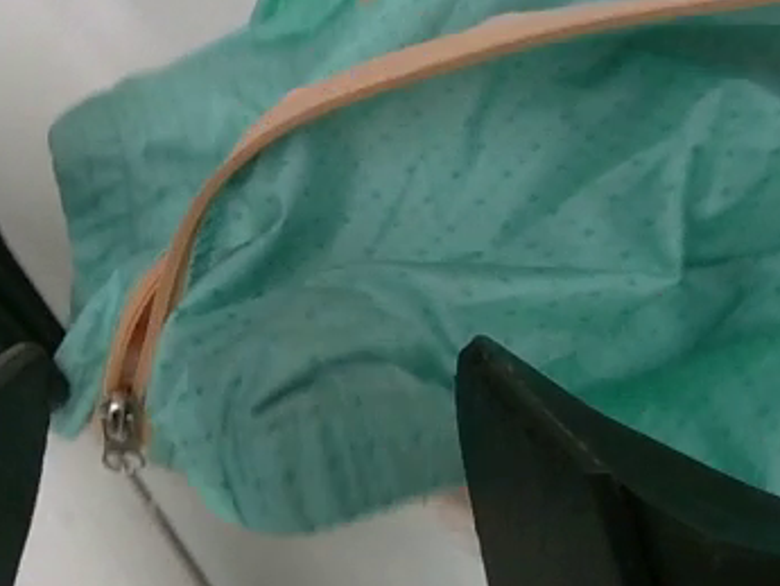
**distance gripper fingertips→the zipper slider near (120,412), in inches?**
3.1in in a straight line.

